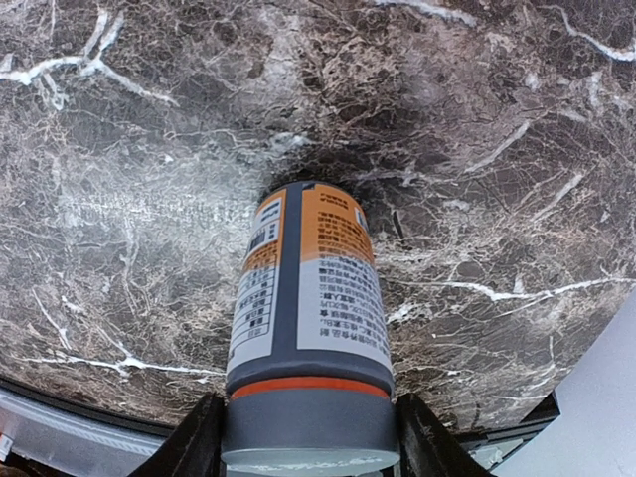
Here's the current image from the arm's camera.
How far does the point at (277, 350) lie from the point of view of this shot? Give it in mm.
~86 millimeters

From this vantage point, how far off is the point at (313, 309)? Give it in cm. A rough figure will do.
~9 centimeters

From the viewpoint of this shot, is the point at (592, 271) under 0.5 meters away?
yes

